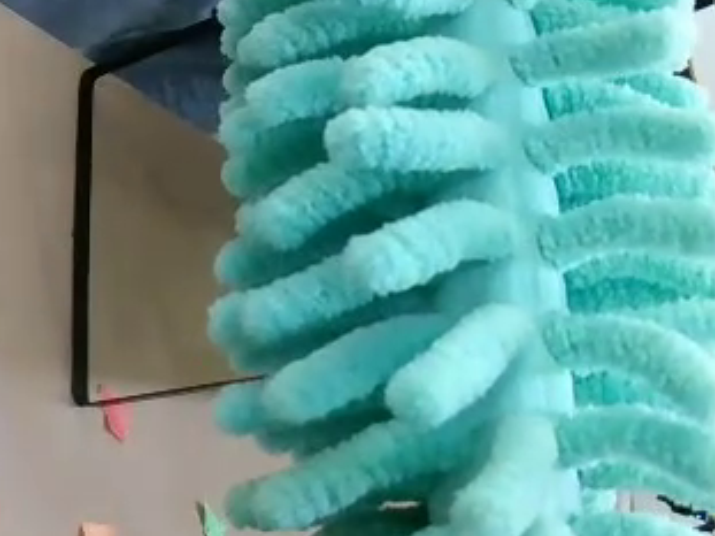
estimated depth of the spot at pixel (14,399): 399 mm
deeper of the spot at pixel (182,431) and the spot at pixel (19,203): the spot at pixel (182,431)
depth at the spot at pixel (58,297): 443 mm
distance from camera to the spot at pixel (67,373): 439 mm
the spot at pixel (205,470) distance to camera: 533 mm
